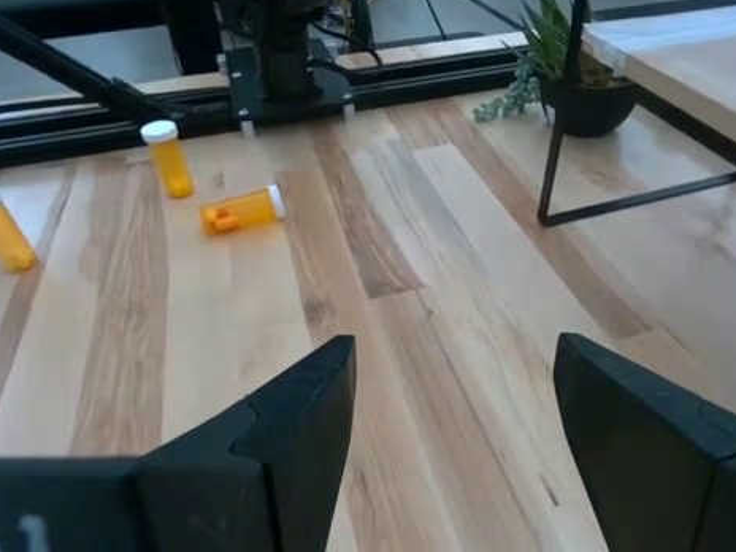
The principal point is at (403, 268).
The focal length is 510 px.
Input: pos of the small orange medicine bottle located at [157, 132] relative to cam, x right, y down, z forward, in cm
Output: (-20.3, -11.1, 41.3)
